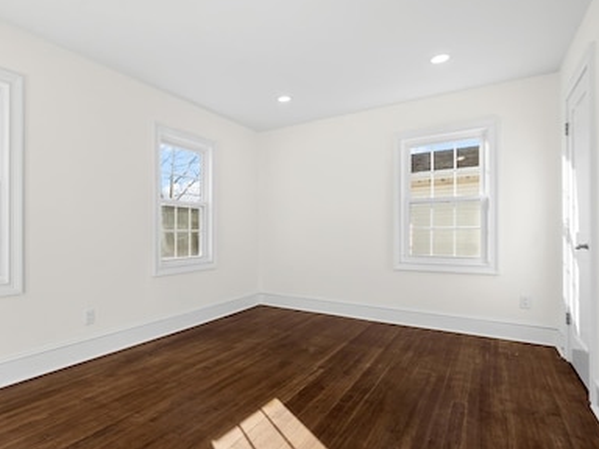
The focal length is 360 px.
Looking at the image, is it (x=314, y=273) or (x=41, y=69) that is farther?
(x=314, y=273)

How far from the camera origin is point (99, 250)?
2.95 metres

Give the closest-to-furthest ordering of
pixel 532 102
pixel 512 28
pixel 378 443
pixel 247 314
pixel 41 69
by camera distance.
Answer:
1. pixel 378 443
2. pixel 41 69
3. pixel 512 28
4. pixel 532 102
5. pixel 247 314

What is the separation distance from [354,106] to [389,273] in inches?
81.9

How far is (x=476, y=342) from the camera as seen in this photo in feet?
12.6

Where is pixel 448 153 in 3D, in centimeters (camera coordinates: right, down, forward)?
(161, -79, 439)

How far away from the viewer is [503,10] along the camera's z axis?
2.77 meters

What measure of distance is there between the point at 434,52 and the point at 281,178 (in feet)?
8.32

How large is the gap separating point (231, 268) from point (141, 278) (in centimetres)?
156

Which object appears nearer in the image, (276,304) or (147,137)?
(147,137)

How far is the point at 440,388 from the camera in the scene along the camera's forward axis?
269cm

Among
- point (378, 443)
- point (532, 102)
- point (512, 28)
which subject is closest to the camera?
point (378, 443)

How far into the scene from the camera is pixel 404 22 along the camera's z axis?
2.80 meters

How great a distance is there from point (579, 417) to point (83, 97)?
4.21 m

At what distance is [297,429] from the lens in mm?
2004

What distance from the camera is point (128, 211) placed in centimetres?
326

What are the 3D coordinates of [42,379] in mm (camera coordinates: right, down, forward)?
(-1959, 1183, 2373)

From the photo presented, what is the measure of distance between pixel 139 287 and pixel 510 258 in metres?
3.79

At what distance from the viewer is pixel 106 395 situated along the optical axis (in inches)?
87.3

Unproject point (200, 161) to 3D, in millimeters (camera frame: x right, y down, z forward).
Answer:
(-1307, -798, 4396)

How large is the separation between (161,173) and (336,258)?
8.18ft

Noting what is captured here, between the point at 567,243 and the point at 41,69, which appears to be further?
the point at 567,243

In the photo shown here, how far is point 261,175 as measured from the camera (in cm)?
541
